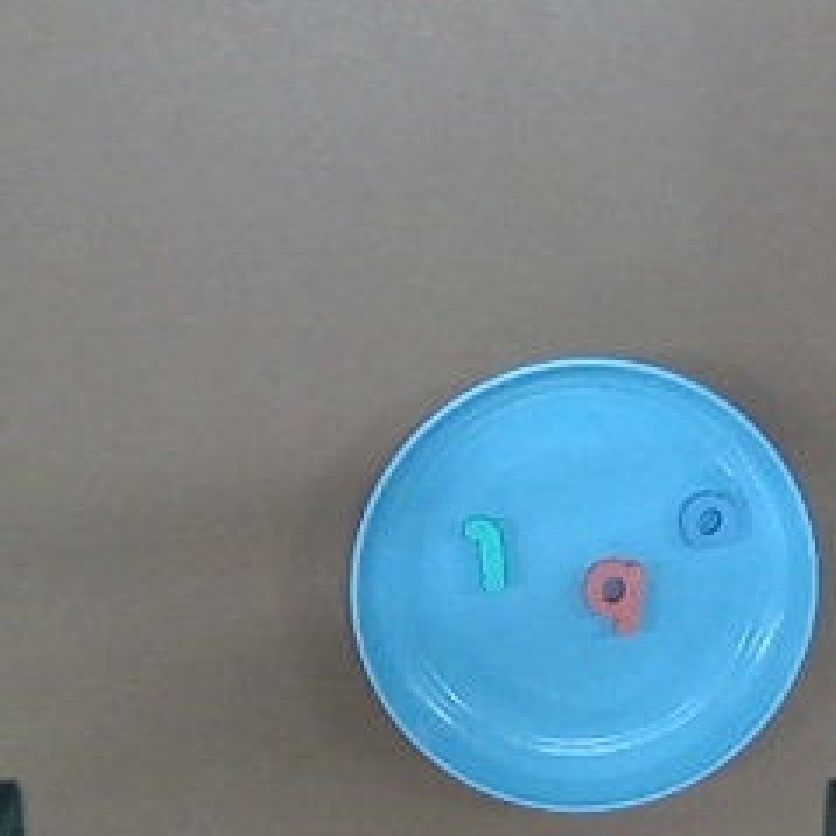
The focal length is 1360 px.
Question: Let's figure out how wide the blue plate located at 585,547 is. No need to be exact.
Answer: ~20 centimeters

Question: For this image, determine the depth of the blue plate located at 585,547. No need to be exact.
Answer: ~59 centimeters

